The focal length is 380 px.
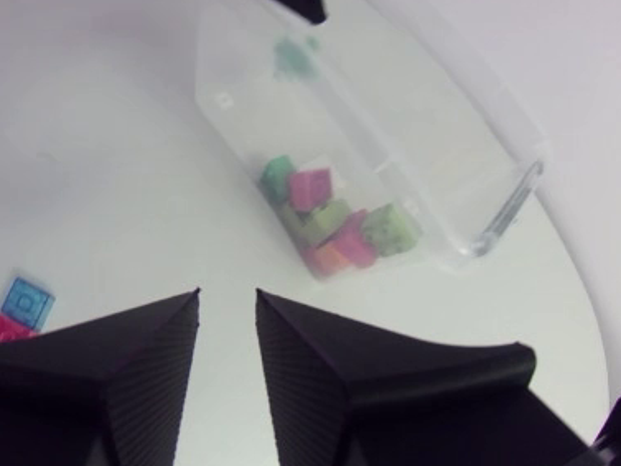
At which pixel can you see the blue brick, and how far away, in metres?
(28,298), 0.213 metres

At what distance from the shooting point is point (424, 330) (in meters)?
0.365

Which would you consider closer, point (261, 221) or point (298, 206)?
point (298, 206)

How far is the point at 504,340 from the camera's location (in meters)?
0.412

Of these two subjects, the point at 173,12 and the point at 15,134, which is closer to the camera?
the point at 15,134

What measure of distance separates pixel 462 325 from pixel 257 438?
9.78 inches

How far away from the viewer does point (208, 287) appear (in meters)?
0.294

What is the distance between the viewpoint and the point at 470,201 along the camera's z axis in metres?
0.323

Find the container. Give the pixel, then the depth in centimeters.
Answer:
(470, 129), 30.7 centimeters

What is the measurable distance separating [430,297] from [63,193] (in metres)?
0.370

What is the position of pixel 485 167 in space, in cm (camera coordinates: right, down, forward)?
(16.1, -5.5, 31.1)

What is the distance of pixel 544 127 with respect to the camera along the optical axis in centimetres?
49.1

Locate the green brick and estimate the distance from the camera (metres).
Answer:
(295, 56), 0.184 metres

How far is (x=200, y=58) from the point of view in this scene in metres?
0.294

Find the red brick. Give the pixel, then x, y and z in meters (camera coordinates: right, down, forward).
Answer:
(2, 328), at (-0.213, 0.076, 0.194)

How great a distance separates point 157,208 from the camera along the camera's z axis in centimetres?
29.8

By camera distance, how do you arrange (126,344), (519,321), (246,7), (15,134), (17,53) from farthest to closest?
1. (519,321)
2. (17,53)
3. (15,134)
4. (246,7)
5. (126,344)

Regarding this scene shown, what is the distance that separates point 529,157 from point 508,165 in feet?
0.080

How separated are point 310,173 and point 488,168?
0.557ft

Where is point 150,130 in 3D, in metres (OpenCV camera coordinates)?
(-0.148, -0.096, 0.320)

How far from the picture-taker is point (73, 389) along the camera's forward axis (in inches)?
1.42
